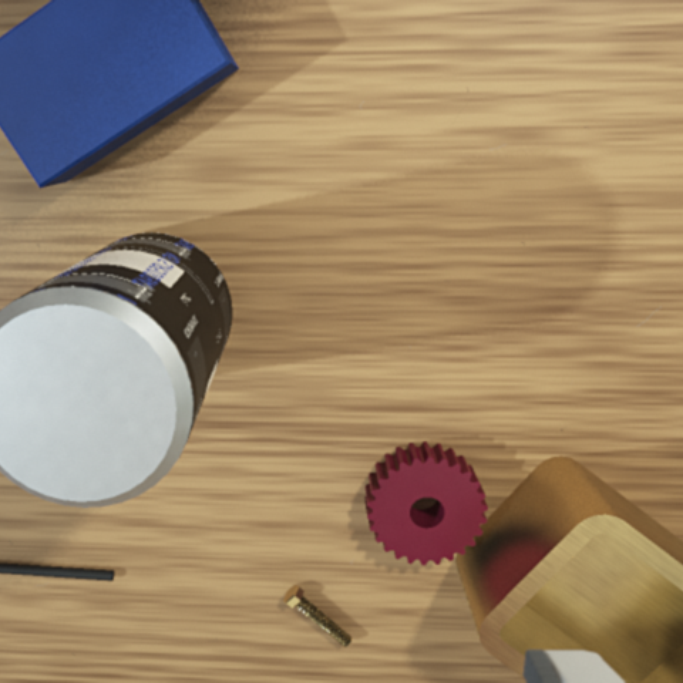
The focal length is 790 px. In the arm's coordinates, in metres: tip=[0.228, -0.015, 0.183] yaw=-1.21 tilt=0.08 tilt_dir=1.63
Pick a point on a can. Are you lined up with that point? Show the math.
Can: at (100, 370)
Spot straight below the gripper: (276, 289)
Offset right in the picture ≈ -0.042 m
Offset up in the picture ≈ 0.001 m
Picture right, in the arm's axes = (cos(yaw), sin(yaw)) = (cos(-1.21), sin(-1.21)) = (0.353, -0.936)
Picture up, in the arm's axes = (-sin(yaw), cos(yaw)) = (0.936, 0.353)
Move = offset right × picture right + offset up × picture up = -0.042 × (0.353, -0.936) + 0.001 × (0.936, 0.353) = (-0.014, 0.040) m
Target = tip + move = (0.228, -0.015) + (-0.014, 0.040) = (0.214, 0.025) m
Length of the move = √((-0.014)² + 0.040²) = 0.042 m
Lined up (within 0.02 m)? 0.042 ≥ 0.02, so no
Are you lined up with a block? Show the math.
Block: at (94, 77)
Spot straight below the gripper: (276, 289)
Offset right in the picture ≈ -0.063 m
Offset up in the picture ≈ 0.082 m
Picture right, in the arm's axes = (cos(yaw), sin(yaw)) = (cos(-1.21), sin(-1.21)) = (0.353, -0.936)
Picture up, in the arm's axes = (-sin(yaw), cos(yaw)) = (0.936, 0.353)
Move = offset right × picture right + offset up × picture up = -0.063 × (0.353, -0.936) + 0.082 × (0.936, 0.353) = (0.055, 0.088) m
Target = tip + move = (0.228, -0.015) + (0.055, 0.088) = (0.283, 0.073) m
Length of the move = √(0.055² + 0.088²) = 0.104 m
Lined up (within 0.02 m)? 0.104 ≥ 0.02, so no
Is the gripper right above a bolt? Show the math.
Bolt: at (316, 615)
Spot straight below the gripper: (276, 289)
Offset right in the picture ≈ 0.020 m
Offset up in the picture ≈ -0.151 m
Picture right, in the arm's axes = (cos(yaw), sin(yaw)) = (cos(-1.21), sin(-1.21)) = (0.353, -0.936)
Picture up, in the arm's axes = (-sin(yaw), cos(yaw)) = (0.936, 0.353)
Move = offset right × picture right + offset up × picture up = 0.020 × (0.353, -0.936) + (-0.151) × (0.936, 0.353) = (-0.134, -0.072) m
Target = tip + move = (0.228, -0.015) + (-0.134, -0.072) = (0.094, -0.087) m
Length of the move = √((-0.134)² + (-0.072)²) = 0.152 m
Lined up (within 0.02 m)? 0.152 ≥ 0.02, so no
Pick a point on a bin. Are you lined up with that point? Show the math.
Bin: at (591, 585)
Spot straight below the gripper: (276, 289)
Offset right in the picture ≈ 0.141 m
Offset up in the picture ≈ -0.132 m
Picture right, in the arm's axes = (cos(yaw), sin(yaw)) = (cos(-1.21), sin(-1.21)) = (0.353, -0.936)
Picture up, in the arm's axes = (-sin(yaw), cos(yaw)) = (0.936, 0.353)
Move = offset right × picture right + offset up × picture up = 0.141 × (0.353, -0.936) + (-0.132) × (0.936, 0.353) = (-0.074, -0.179) m
Target = tip + move = (0.228, -0.015) + (-0.074, -0.179) = (0.154, -0.194) m
Length of the move = √((-0.074)² + (-0.179)²) = 0.194 m
Lined up (within 0.02 m)? 0.194 ≥ 0.02, so no
